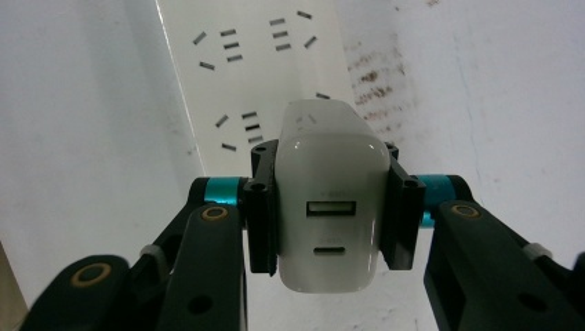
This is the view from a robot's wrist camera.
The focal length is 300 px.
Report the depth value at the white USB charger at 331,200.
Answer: ~87 millimetres.
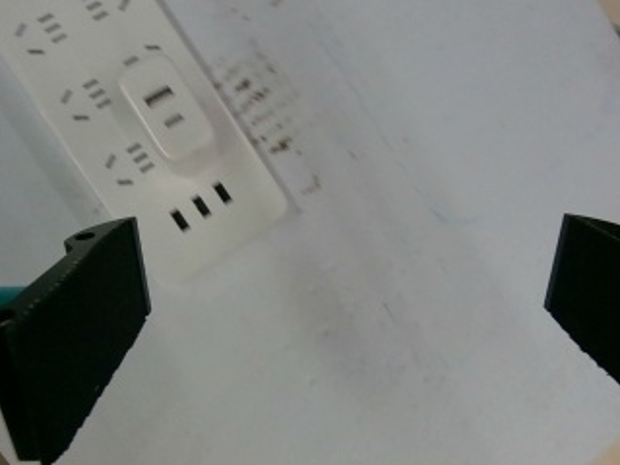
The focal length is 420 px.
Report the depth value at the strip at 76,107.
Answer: ~224 millimetres.
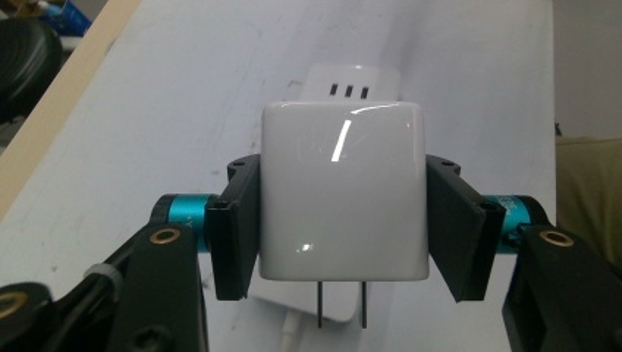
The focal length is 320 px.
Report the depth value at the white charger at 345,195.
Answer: ~94 millimetres.
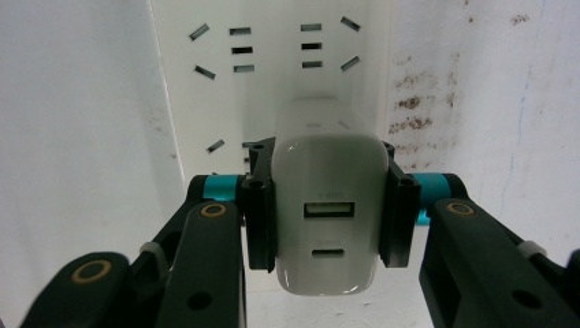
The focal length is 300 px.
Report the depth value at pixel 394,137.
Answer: ~151 millimetres.
